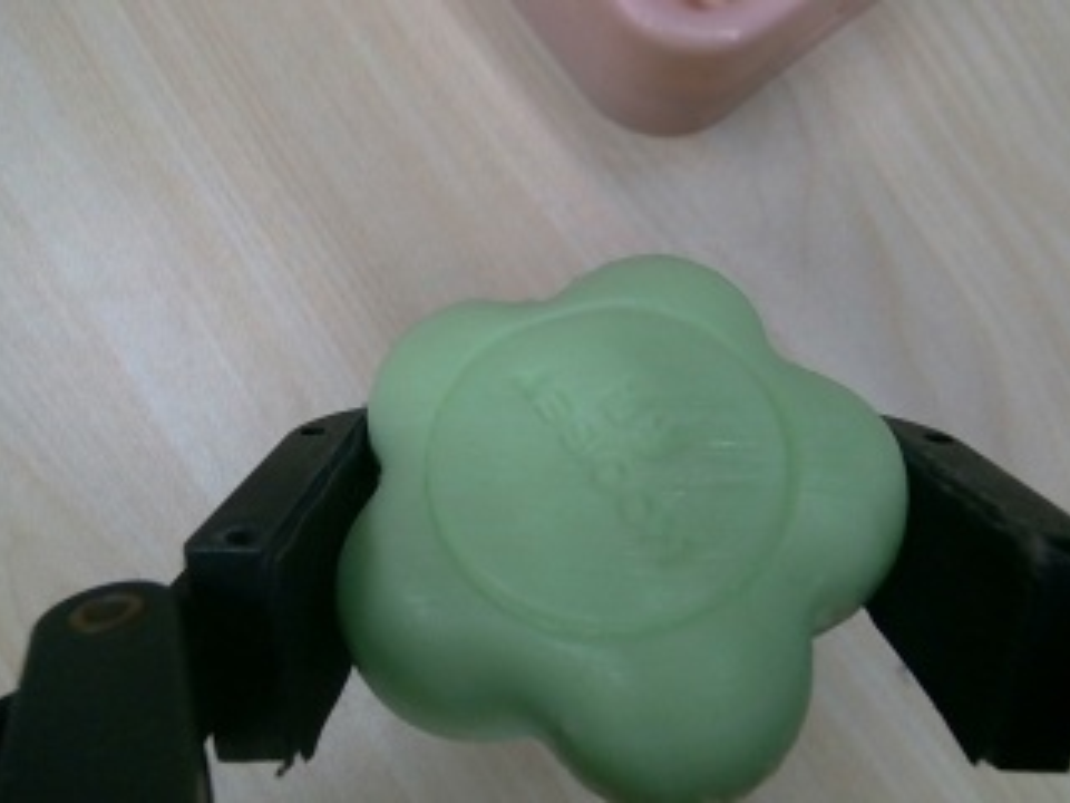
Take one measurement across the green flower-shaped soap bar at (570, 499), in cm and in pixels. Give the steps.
Actual span ≈ 5.4 cm
Endpoints: (371, 426), (857, 606)
Apparent span = √((857 − 371)² + (606 − 426)²) = 518 px
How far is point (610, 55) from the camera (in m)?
0.14
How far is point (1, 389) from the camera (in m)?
0.15
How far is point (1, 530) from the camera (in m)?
0.15
